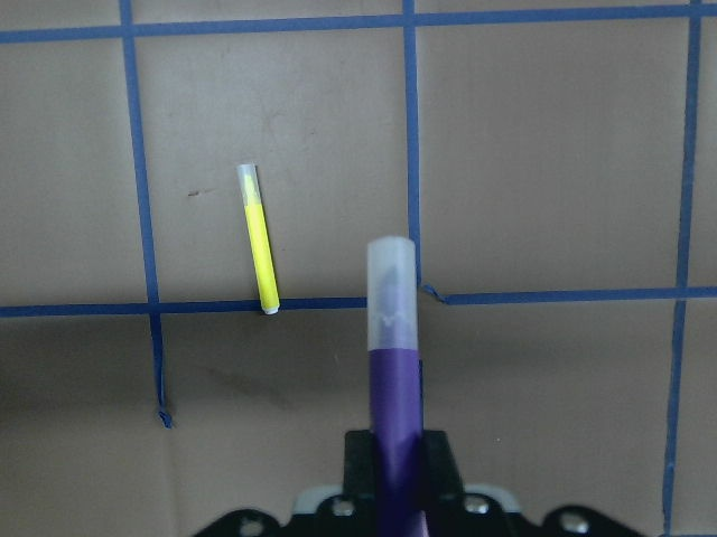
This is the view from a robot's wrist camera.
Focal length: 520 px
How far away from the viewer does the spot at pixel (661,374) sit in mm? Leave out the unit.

477

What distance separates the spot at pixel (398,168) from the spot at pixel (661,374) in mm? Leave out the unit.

308

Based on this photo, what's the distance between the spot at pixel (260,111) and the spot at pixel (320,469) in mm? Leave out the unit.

335

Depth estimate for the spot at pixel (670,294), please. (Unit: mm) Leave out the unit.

467

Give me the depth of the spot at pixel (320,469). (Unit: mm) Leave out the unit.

494

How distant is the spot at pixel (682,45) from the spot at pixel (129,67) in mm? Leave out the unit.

471

